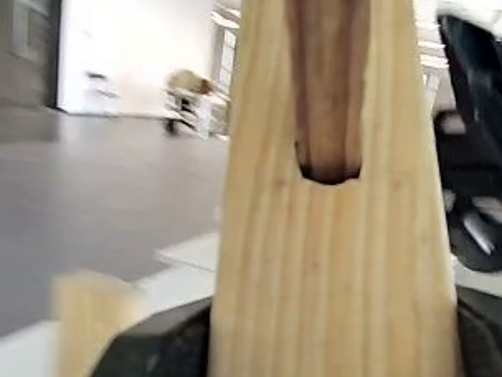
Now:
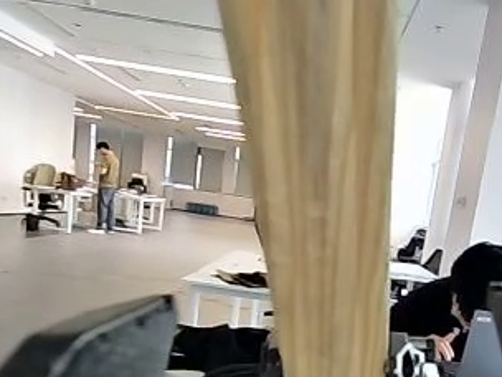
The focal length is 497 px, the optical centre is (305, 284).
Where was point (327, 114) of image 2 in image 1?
moved
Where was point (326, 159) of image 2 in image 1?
moved
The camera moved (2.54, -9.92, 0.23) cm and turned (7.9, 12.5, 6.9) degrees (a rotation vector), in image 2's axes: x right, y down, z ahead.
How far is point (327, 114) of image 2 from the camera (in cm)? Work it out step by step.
In image 1: it moved, so can't triangulate
Depth ≈ 8.8 cm
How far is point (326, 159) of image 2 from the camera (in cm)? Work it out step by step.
In image 1: it moved, so can't triangulate
Depth ≈ 9.6 cm
